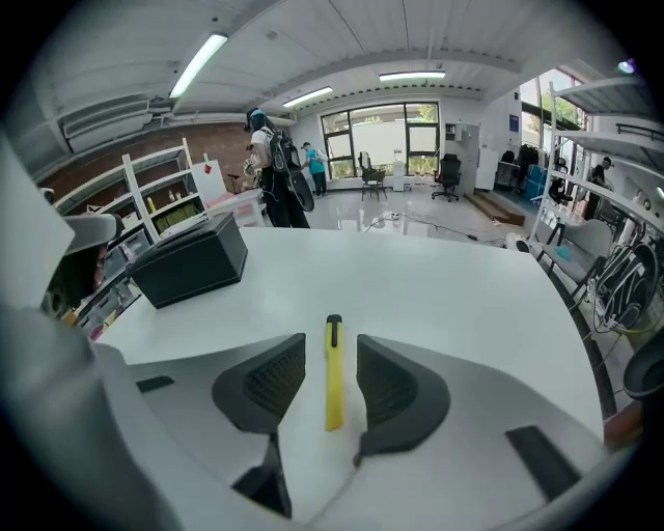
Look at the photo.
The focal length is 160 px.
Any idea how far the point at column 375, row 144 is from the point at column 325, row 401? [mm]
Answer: The distance is about 5387 mm.
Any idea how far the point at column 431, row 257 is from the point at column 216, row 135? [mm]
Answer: The distance is about 4585 mm.
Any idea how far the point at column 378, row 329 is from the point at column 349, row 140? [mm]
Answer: The distance is about 5546 mm.
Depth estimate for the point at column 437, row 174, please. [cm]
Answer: Maybe 351 cm.
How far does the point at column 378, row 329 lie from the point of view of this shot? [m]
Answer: 0.15 m or so.
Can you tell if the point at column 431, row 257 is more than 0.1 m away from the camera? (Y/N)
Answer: Y
